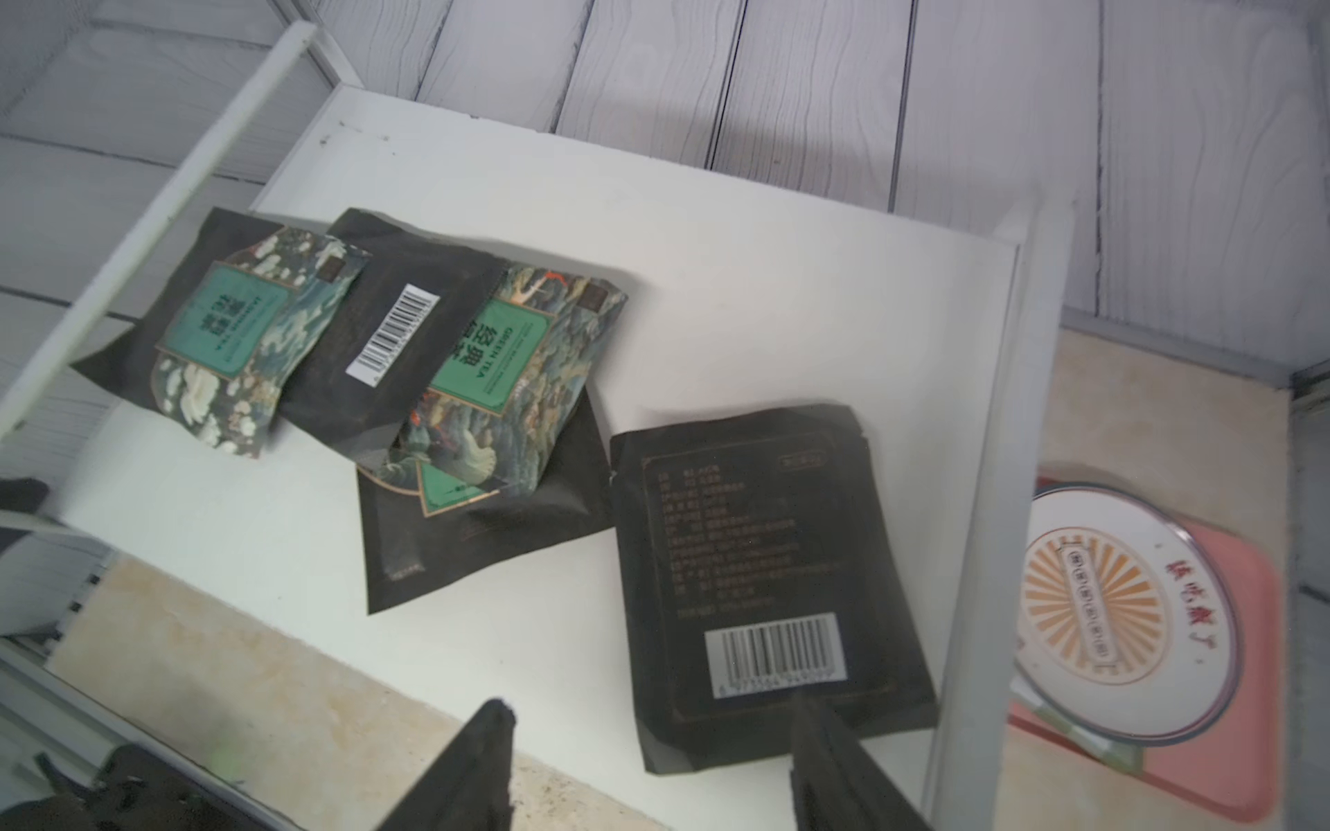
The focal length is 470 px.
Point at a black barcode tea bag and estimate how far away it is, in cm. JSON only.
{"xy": [764, 601], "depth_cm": 13.1}
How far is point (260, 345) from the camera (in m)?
0.166
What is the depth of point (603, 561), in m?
0.142
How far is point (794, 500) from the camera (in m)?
0.138
